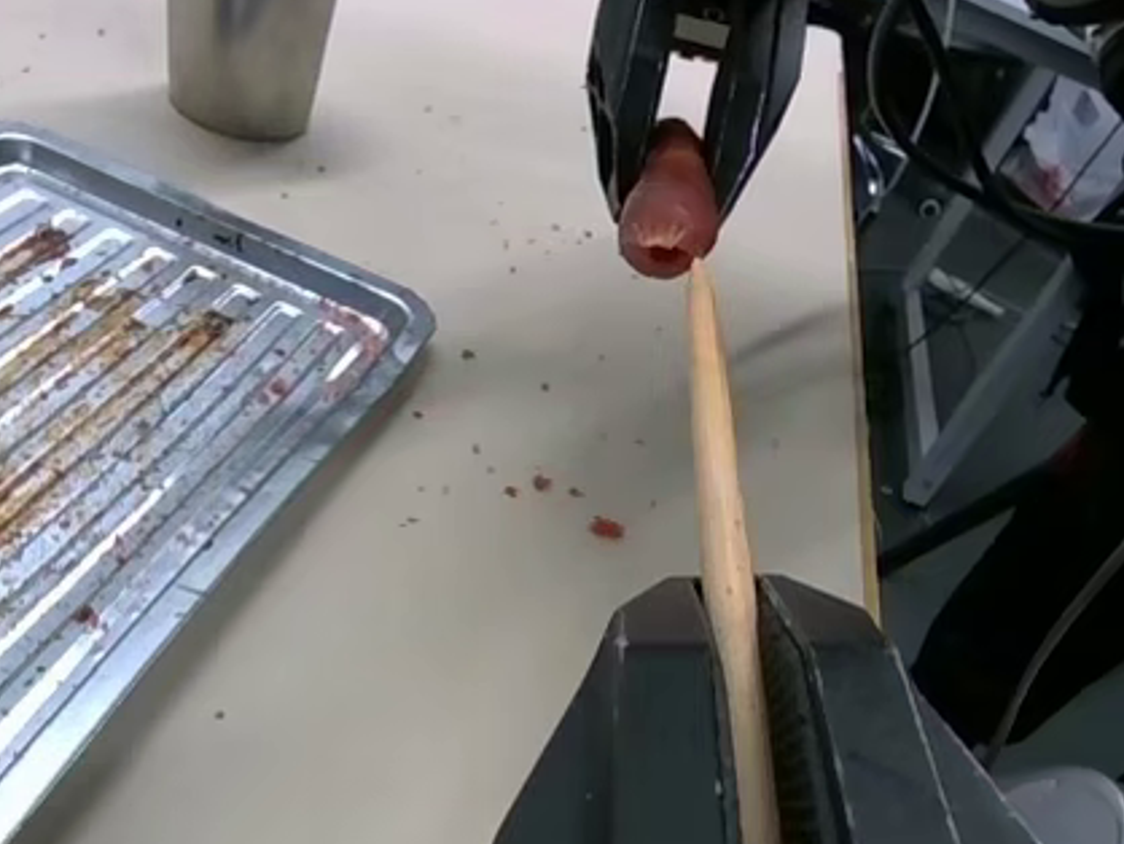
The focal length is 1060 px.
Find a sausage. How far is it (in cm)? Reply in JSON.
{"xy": [670, 219], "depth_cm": 19.4}
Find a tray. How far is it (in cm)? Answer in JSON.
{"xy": [68, 377], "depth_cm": 25.1}
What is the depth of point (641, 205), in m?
0.196
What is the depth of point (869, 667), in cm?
7.5
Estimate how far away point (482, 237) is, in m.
0.360
